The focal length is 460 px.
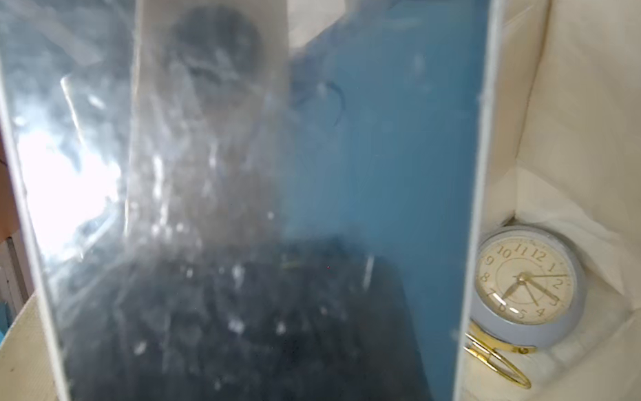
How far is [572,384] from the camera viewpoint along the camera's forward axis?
32.3cm

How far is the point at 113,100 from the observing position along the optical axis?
51 mm

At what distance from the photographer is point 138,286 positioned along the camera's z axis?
0.181 feet

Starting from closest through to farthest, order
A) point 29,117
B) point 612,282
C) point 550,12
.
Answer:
1. point 29,117
2. point 550,12
3. point 612,282

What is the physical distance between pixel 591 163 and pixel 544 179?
67 millimetres

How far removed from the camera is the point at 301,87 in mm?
55

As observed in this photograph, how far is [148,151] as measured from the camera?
53 mm

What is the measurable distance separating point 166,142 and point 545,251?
356mm

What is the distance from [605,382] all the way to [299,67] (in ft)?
1.10

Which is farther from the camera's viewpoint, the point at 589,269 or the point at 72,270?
the point at 589,269

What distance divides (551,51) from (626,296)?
19.0cm

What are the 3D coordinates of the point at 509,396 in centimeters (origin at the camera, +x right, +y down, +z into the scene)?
(14.2, 13.9, 35.8)

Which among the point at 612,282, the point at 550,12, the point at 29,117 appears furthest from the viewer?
the point at 612,282

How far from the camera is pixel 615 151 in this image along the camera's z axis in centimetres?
25.2

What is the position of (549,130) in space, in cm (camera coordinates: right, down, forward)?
(13.9, -3.9, 30.1)

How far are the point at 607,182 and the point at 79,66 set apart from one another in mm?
296

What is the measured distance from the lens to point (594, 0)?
20.7 centimetres

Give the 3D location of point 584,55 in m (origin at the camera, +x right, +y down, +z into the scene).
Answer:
(0.121, -0.062, 0.231)

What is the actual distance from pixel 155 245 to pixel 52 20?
1.01 inches

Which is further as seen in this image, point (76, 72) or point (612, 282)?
point (612, 282)

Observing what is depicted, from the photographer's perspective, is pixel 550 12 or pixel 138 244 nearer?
pixel 138 244

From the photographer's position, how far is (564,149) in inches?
11.77

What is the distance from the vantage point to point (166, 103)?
5.3 centimetres
